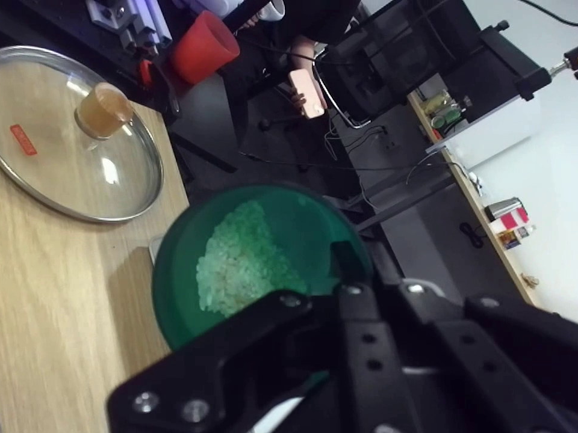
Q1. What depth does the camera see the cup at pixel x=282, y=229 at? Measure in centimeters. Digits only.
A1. 17.4

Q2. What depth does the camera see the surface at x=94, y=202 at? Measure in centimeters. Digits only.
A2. 35.5

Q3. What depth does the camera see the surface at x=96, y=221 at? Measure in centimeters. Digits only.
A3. 34.3

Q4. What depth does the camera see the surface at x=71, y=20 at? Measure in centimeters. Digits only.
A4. 47.3

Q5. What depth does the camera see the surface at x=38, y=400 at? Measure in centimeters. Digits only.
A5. 25.6

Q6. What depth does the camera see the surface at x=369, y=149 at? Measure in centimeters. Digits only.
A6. 391.2

